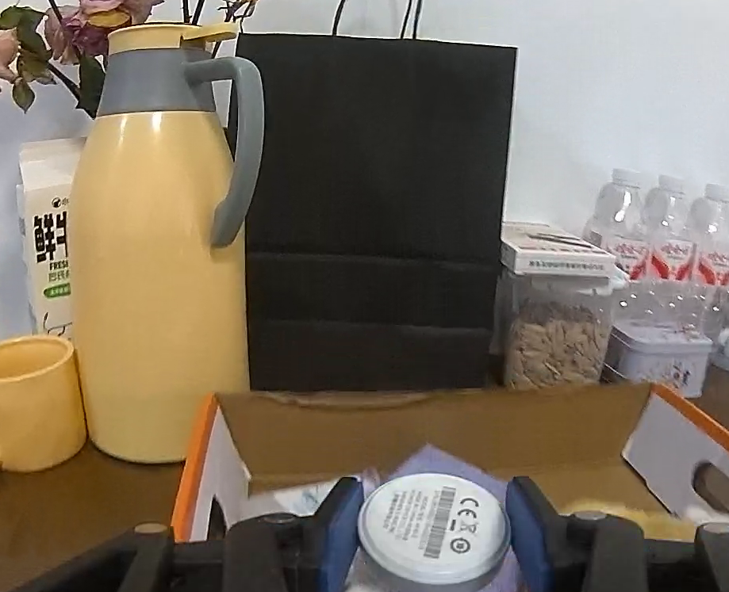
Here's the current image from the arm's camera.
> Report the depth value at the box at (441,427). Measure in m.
0.395 meters
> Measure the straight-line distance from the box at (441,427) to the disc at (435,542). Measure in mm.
283 millimeters
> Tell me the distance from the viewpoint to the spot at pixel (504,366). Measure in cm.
57.6 centimeters
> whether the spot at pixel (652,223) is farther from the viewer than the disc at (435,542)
yes
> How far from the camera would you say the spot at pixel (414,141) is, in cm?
51.0 centimeters
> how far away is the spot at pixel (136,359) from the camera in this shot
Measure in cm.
39.1 centimeters
